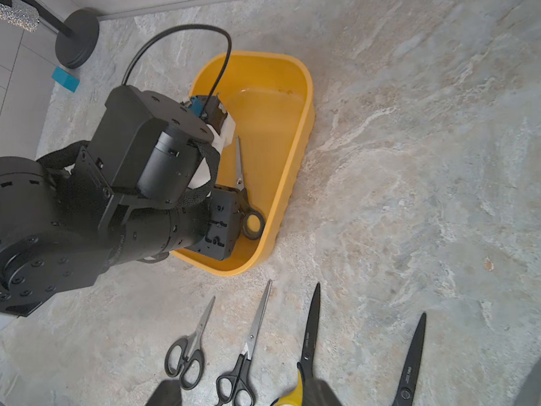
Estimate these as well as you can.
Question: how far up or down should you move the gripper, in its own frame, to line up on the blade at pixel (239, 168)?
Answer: 59 millimetres down.

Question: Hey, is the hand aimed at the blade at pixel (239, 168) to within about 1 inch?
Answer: No

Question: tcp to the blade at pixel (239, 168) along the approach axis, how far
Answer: 358 millimetres.

